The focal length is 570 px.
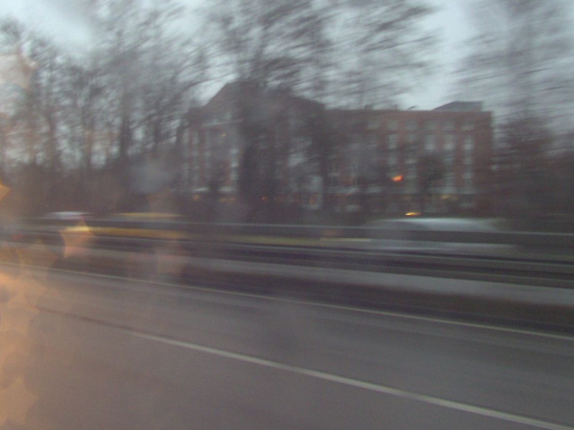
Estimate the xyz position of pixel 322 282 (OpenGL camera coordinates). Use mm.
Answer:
(603, -1187, -10743)

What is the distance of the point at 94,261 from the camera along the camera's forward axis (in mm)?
14903

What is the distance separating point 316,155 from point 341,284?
1043 inches

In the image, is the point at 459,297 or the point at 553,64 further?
the point at 553,64

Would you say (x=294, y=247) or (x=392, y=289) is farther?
(x=294, y=247)

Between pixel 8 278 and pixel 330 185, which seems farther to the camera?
pixel 330 185

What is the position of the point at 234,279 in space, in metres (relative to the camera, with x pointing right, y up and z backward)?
(-1.04, -1.22, -11.27)

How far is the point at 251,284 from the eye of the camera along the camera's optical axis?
1101 cm

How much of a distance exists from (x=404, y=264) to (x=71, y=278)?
6.65 m

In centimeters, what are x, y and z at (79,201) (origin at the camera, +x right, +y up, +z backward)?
(-2022, 129, -5370)

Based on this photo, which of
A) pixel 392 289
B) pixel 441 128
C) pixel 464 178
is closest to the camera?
pixel 392 289

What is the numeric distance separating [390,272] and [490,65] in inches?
1114

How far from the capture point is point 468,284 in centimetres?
935

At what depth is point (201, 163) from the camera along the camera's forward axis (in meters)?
46.2

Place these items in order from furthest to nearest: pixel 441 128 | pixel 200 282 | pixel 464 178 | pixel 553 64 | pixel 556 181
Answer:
pixel 441 128 → pixel 553 64 → pixel 464 178 → pixel 556 181 → pixel 200 282

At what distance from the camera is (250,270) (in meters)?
12.4

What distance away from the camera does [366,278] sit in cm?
1033

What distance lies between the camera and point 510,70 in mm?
32772

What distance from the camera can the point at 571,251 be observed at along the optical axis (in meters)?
9.00

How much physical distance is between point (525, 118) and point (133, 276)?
21565 millimetres

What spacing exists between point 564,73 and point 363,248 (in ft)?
85.0

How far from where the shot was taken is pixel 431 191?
119ft

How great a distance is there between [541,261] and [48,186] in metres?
54.2
